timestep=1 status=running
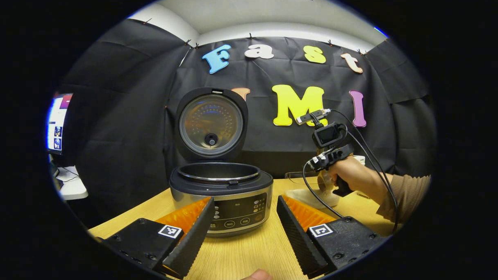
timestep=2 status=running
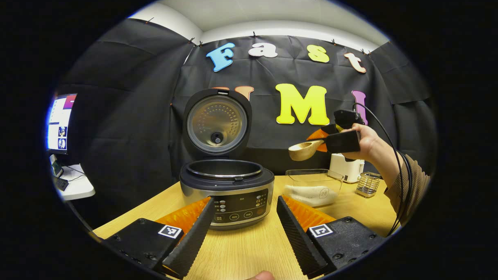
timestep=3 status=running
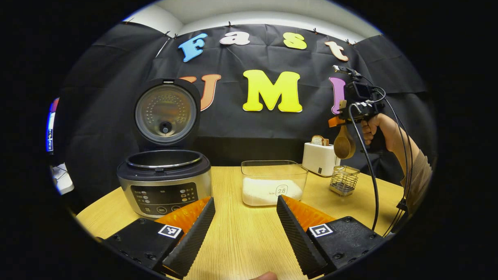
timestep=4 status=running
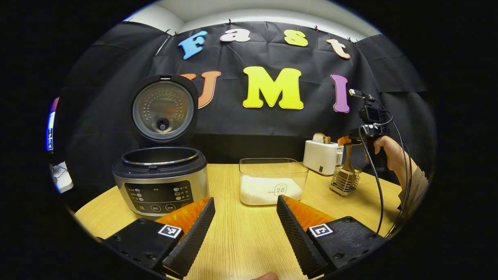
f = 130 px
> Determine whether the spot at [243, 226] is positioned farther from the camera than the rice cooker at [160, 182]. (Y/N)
Y
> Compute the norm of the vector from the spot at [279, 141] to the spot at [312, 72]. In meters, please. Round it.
0.53
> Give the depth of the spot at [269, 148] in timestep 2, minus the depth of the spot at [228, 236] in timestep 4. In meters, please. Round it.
0.54
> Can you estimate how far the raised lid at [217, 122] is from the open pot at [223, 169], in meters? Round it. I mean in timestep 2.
0.16
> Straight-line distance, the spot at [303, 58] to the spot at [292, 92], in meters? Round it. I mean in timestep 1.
0.38
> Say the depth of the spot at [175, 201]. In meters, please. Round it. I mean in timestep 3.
0.17
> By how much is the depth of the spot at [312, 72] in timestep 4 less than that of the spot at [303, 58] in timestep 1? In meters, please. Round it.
0.09
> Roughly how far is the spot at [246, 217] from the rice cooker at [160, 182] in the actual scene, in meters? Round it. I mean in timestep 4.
0.20
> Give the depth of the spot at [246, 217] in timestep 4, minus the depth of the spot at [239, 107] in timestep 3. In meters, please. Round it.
-0.44
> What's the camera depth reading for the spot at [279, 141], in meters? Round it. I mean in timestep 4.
0.68
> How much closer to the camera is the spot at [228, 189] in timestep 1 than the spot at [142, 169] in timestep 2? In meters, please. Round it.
0.40
